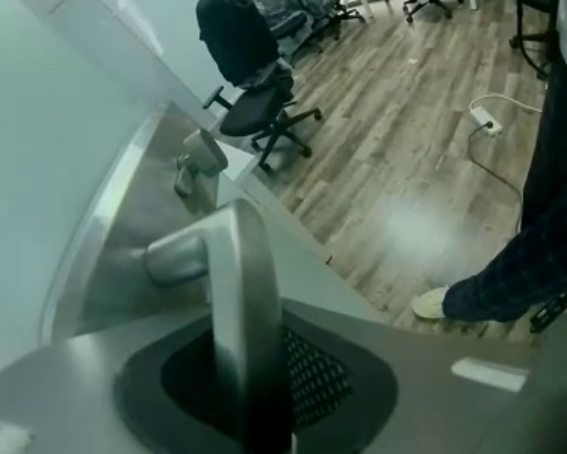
Q1. Depth reading at point x=375, y=32?
A1. Approximately 5.3 ft.

Q2. Depth check: is point x=303, y=90 in front of point x=399, y=47 from the camera's point of view?
A2. No.

Q3. Is point x=300, y=79 at less than 4.2 ft from the camera?
A3. No.

Q4. How far is point x=168, y=55 from me, looking through this camera?
A4. Approximately 5.9 ft.

Q5. how far away is point x=259, y=135 from the camera in this shot
A5. Approximately 5.8 ft.

Q6. Point x=395, y=6 — depth?
A6. Approximately 5.4 ft.

